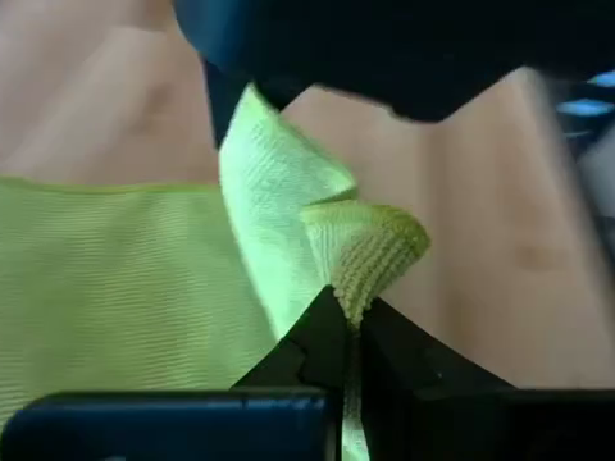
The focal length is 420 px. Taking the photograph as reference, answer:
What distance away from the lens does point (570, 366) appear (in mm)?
192

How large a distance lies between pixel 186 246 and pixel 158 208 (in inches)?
1.09

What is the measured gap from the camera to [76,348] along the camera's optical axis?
0.17 m

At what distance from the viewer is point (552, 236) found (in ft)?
0.78

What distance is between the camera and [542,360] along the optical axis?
192 millimetres

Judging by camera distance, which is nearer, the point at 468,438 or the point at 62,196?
the point at 468,438

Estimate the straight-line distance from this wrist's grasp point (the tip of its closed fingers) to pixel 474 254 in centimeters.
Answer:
13.8

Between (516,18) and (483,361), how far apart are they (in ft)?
0.49

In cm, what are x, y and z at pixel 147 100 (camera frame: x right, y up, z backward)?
(-9.8, 8.0, -25.6)

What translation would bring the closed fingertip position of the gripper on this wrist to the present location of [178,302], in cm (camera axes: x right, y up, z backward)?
(-6.8, -1.2, -7.4)

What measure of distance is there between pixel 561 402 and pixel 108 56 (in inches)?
12.34

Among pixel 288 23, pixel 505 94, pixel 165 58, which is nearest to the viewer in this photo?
pixel 288 23

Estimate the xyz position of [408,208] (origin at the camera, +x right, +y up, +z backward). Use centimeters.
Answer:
(5.7, 1.3, -23.5)

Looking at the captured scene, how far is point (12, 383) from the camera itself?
0.508ft

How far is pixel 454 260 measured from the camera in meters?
0.22

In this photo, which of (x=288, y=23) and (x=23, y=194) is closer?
(x=288, y=23)

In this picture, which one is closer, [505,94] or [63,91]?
[63,91]

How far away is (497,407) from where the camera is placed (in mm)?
37

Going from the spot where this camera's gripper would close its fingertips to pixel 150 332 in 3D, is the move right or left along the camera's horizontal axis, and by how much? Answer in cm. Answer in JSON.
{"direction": "left", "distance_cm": 7.8}

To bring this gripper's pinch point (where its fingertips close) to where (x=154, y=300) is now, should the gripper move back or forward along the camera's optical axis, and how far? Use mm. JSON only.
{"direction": "forward", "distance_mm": 74}

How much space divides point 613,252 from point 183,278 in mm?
241

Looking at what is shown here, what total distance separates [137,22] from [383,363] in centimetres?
32.1

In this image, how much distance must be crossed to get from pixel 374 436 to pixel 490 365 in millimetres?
131

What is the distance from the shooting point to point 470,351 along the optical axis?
189 mm

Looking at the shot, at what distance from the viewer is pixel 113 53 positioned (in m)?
0.28

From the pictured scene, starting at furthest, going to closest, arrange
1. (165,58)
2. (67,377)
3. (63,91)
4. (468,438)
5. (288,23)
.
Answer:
(165,58), (63,91), (67,377), (288,23), (468,438)

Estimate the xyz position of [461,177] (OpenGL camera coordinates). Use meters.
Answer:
(0.096, 0.033, -0.257)
